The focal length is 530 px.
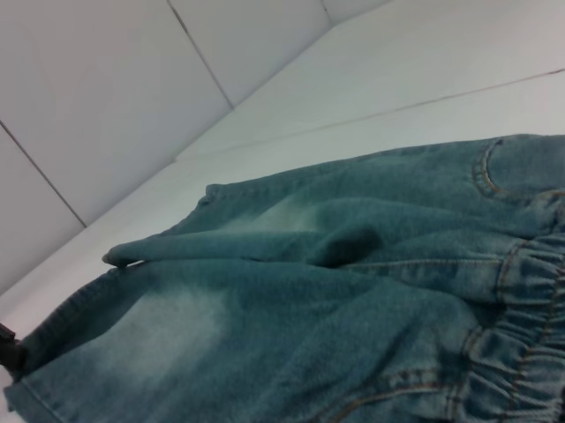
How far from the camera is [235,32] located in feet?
3.632

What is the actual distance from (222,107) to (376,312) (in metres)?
0.887

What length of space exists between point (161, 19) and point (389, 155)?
70.3 centimetres

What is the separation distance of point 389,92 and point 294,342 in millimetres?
456

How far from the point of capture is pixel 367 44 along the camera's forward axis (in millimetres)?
968

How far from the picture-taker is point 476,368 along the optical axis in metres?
0.217

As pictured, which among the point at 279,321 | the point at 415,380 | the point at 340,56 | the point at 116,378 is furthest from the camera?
the point at 340,56

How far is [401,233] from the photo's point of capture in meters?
0.302

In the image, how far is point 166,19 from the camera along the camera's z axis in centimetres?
100.8

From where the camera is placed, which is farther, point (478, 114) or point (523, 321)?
point (478, 114)

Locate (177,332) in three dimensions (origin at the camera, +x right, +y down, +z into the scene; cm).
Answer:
(-8.1, 8.8, 39.5)

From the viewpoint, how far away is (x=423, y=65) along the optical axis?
70.0 cm

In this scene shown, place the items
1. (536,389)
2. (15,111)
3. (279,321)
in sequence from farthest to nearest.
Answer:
(15,111) → (279,321) → (536,389)

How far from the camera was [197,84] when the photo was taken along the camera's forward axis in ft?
3.459

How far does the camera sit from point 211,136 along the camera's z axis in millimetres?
1011

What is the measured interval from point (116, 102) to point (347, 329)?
0.801 meters

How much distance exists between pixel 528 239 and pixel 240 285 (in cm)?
20.0

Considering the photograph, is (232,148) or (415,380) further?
(232,148)

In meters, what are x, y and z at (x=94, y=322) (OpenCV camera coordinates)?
(-0.179, 0.101, 0.498)

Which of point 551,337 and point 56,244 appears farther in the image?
point 56,244

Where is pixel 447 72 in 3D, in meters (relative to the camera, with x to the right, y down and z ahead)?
(0.186, -0.164, 0.629)

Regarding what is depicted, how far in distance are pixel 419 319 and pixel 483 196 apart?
0.108m

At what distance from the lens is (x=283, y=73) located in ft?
3.780
